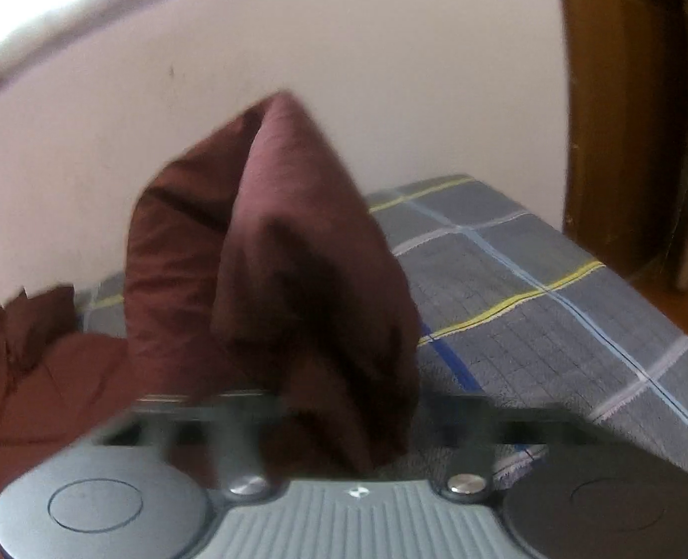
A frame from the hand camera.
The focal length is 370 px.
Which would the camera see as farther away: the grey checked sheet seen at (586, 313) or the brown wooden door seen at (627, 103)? the brown wooden door
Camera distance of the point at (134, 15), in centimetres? around 29.5 centimetres
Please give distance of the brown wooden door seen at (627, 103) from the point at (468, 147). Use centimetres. around 41.5 centimetres
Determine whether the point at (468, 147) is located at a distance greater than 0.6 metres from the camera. nope
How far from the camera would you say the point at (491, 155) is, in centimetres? around 49.6 centimetres
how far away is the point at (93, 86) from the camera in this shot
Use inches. around 12.2 inches
